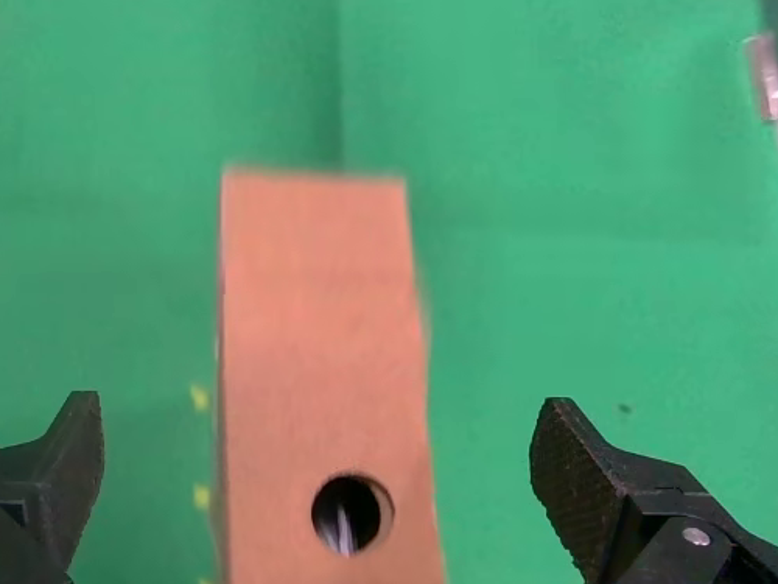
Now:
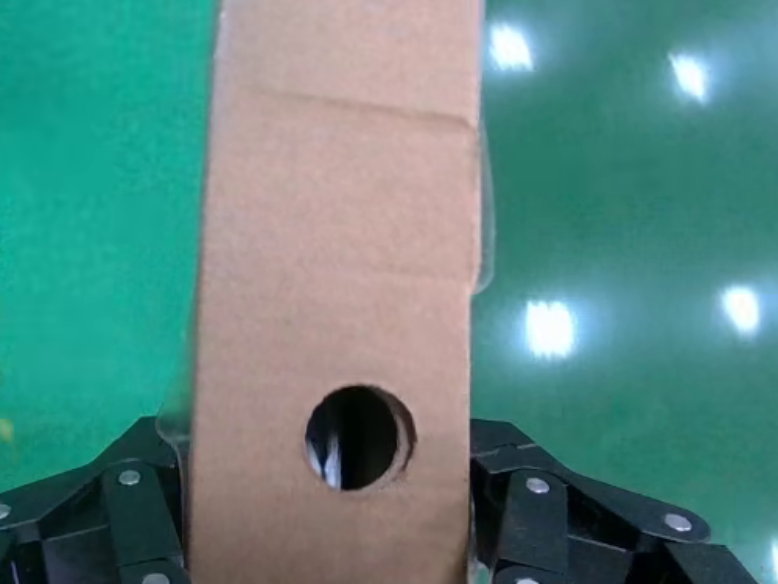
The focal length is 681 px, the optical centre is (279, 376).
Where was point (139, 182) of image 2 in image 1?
[544, 323]
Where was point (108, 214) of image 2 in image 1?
[502, 367]
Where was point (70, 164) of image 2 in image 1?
[452, 299]
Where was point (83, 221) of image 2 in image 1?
[469, 378]
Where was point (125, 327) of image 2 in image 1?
[527, 535]
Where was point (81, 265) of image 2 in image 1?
[466, 440]
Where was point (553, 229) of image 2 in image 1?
out of view
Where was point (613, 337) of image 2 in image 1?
out of view
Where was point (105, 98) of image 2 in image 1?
[497, 211]
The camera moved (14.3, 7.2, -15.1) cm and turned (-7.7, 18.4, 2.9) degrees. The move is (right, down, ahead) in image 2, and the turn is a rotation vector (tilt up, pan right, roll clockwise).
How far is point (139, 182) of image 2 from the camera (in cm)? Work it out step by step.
Match in image 1: (544, 323)
Lens distortion: small
Without the rotation = (544, 323) rotated by (7.7, -18.4, -2.9) degrees = (311, 228)
Shift in x = 311 - 139 = 172 px
Pixels from centre = 311 - 279 = 32 px
Depth = (focal length * move right - pixels from centre * move ahead) / shift = (681 * 14.3 - 32 * (-15.1)) / 172 = (9738.3 - (-483.2)) / 172 = 10221.5 / 172 = 59.4 cm
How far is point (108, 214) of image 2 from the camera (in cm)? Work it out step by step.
Match in image 1: (502, 367)
Lens distortion: small
Without the rotation = (502, 367) rotated by (7.7, -18.4, -2.9) degrees = (274, 271)
Shift in x = 274 - 108 = 166 px
Pixels from centre = 274 - 279 = -5 px
Depth = (focal length * move right - pixels from centre * move ahead) / shift = (681 * 14.3 - (-5) * (-15.1)) / 166 = (9738.3 - 75.5) / 166 = 9662.8 / 166 = 58.2 cm
